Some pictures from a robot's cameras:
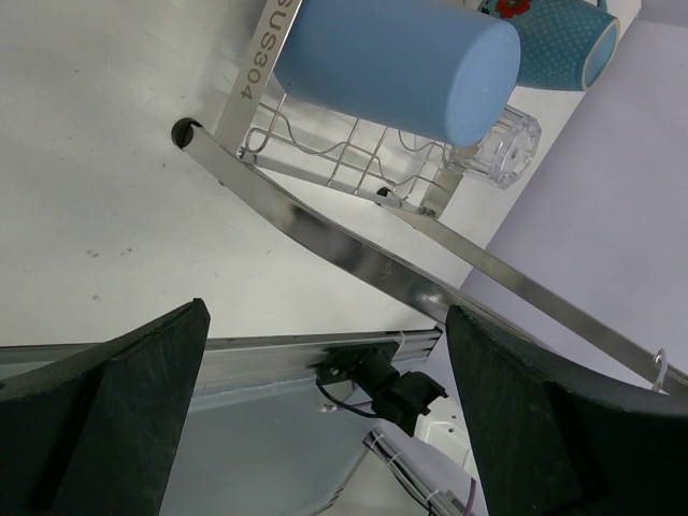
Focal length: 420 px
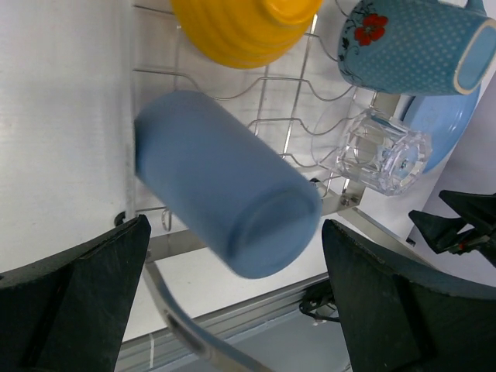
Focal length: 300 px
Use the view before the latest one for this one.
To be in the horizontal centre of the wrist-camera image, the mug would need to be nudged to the left.
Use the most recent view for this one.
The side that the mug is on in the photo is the right.
